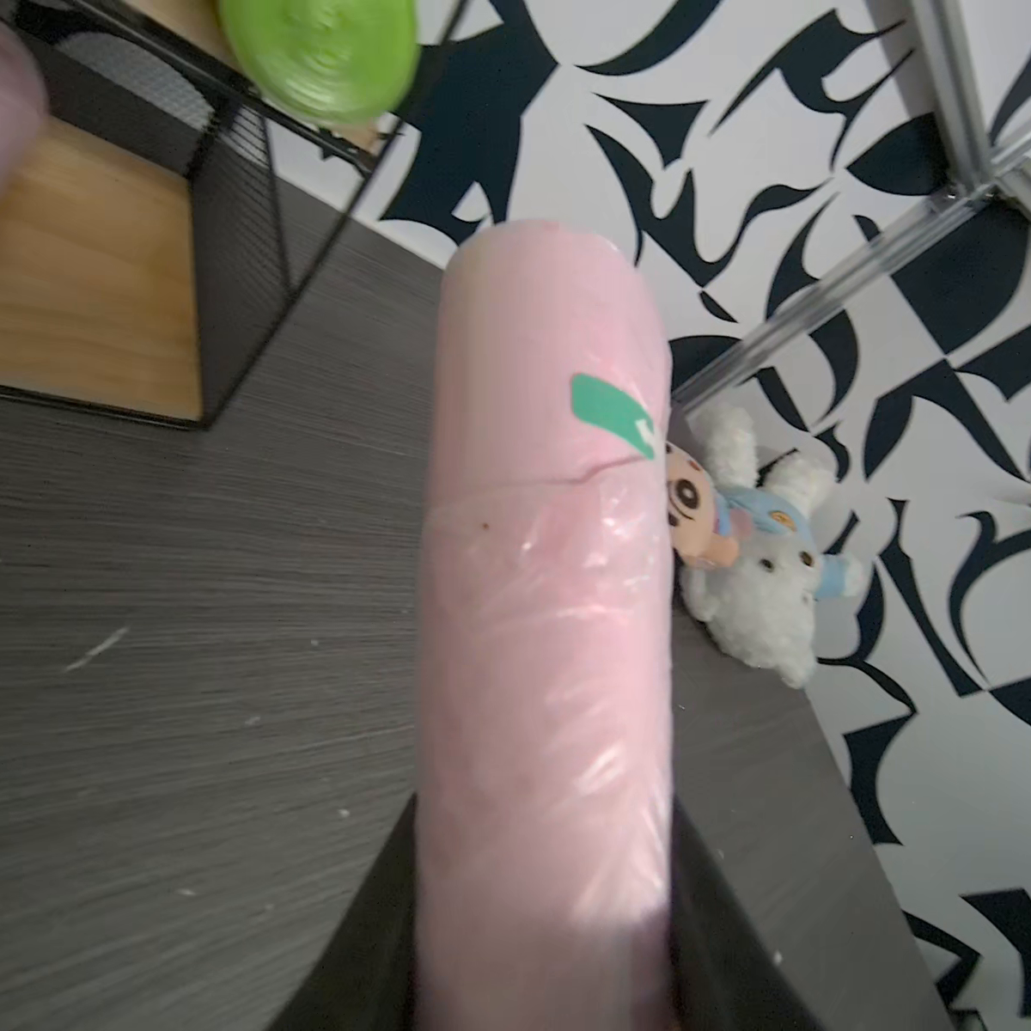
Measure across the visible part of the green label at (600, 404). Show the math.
Real span ~ 1.6 cm
Opposite edges: (571, 388), (656, 436)
Span in pixels = sqrt((656 - 571)**2 + (436 - 388)**2) = 98 px
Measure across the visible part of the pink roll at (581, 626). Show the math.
Real span ~ 3.5 cm
Opposite edges: (421, 626), (669, 626)
Span in pixels = 669 - 421 = 248 px
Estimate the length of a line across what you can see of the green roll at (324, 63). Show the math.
Real span ~ 4.6 cm
Opposite edges: (239, 63), (417, 63)
Span in pixels = 417 - 239 = 178 px
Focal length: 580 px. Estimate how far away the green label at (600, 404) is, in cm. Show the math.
Distance from the camera = focal length * real span / span in pixels = 580 * 1.6 / 98 = 9.5 cm
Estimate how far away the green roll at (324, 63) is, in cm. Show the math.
Distance from the camera = focal length * real span / span in pixels = 580 * 4.6 / 178 = 15.0 cm
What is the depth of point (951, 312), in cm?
69.7
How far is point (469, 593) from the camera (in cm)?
7.4
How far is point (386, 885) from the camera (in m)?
0.074
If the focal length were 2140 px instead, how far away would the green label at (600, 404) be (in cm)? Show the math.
Distance from the camera = focal length * real span / span in pixels = 2140 * 1.6 / 98 = 34.9 cm
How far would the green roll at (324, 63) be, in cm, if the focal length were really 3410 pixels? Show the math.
Distance from the camera = focal length * real span / span in pixels = 3410 * 4.6 / 178 = 88.1 cm
